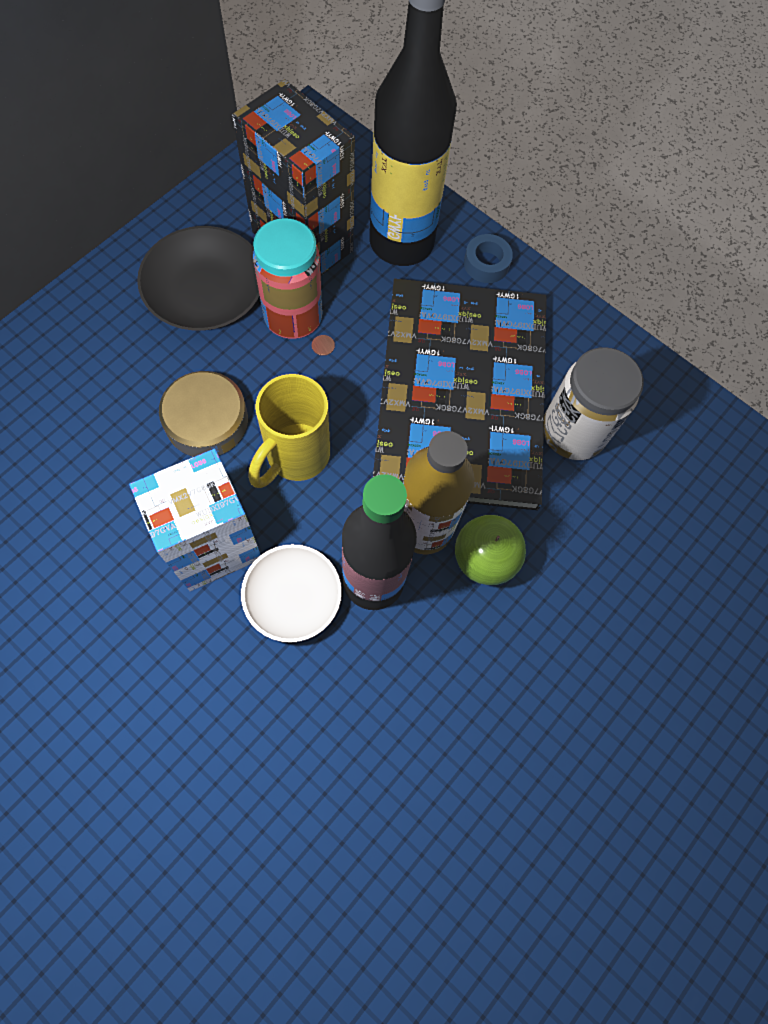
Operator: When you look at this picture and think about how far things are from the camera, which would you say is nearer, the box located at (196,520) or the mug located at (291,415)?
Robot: The box.
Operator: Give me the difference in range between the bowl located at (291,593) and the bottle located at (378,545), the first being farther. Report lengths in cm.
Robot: 15.5 centimetres.
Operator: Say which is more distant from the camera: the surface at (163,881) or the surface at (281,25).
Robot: The surface at (281,25).
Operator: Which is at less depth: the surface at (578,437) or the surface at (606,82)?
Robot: The surface at (578,437).
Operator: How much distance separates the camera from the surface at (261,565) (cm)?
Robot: 70.9 centimetres.
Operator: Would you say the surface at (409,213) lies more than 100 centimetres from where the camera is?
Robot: No.
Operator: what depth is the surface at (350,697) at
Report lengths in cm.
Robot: 69.0 centimetres.
